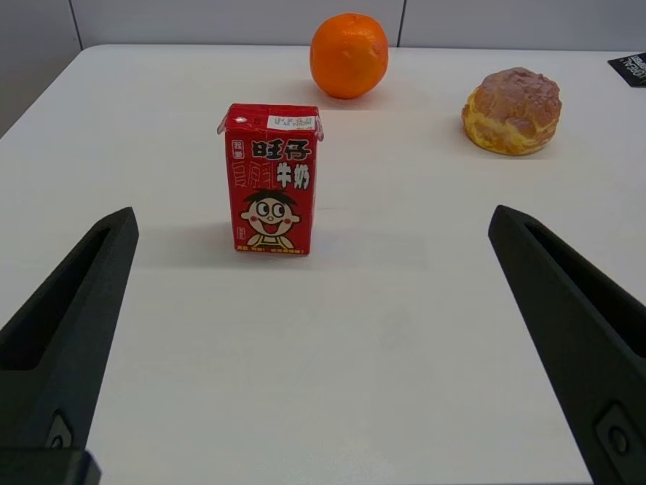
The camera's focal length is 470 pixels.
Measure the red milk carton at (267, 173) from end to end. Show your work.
Real size ≈ 8.8 cm
Endpoints: (263, 251), (272, 105)
Size in the image = √((272 - 263)² + (251 - 105)²) = 146 px
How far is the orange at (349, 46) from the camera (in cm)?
42.0
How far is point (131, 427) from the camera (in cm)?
21.0
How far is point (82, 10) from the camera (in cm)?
56.8
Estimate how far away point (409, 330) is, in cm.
25.3
